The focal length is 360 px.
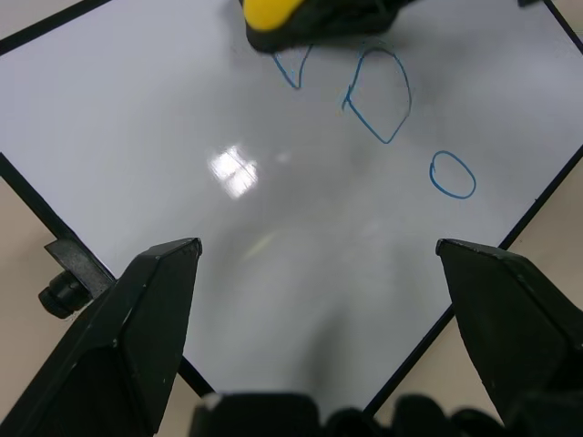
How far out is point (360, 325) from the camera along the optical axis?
153 millimetres

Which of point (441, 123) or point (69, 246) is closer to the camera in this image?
point (69, 246)

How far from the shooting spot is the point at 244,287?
14.2 cm

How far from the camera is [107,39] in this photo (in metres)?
0.143

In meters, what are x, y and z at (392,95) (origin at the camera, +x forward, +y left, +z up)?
(0.175, -0.049, 0.062)

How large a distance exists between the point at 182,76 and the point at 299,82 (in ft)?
0.166

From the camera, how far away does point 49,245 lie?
0.124 meters

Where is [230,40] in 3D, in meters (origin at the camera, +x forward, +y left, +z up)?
(0.157, 0.027, 0.079)

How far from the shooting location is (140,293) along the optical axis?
2.62 inches

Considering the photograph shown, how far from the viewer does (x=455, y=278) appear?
0.098 m

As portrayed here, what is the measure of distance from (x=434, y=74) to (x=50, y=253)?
0.189 m

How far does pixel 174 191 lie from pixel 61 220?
40 millimetres

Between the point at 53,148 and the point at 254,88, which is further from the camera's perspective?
the point at 254,88

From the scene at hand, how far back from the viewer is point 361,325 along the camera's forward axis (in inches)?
6.02

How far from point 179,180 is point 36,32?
0.257 feet

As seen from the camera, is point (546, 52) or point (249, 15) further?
point (546, 52)

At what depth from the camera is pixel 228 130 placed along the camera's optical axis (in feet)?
0.493
